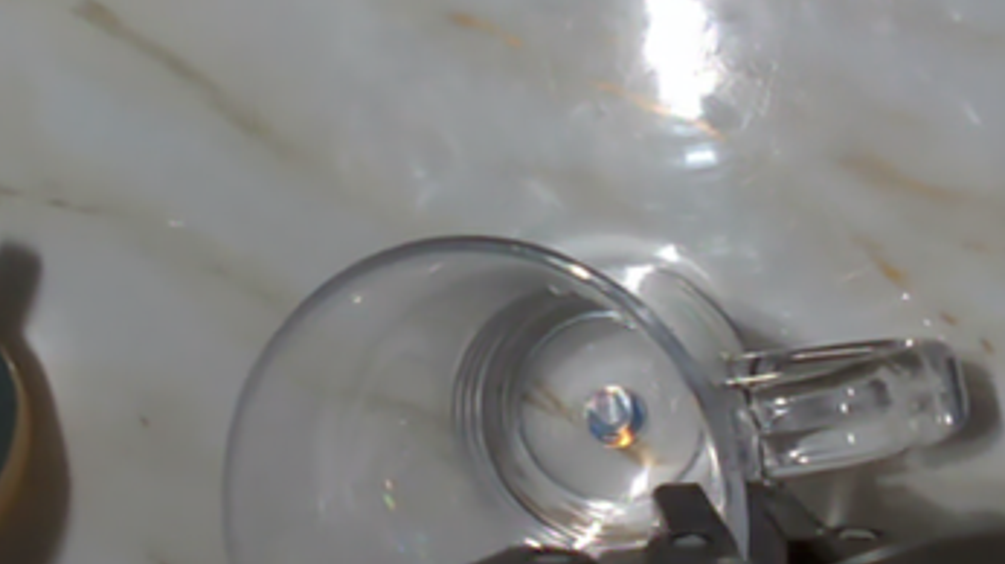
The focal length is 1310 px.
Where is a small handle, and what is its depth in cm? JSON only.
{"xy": [864, 402], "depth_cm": 30.9}
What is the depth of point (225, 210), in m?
0.375
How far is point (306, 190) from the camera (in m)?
0.369
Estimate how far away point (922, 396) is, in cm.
31.6
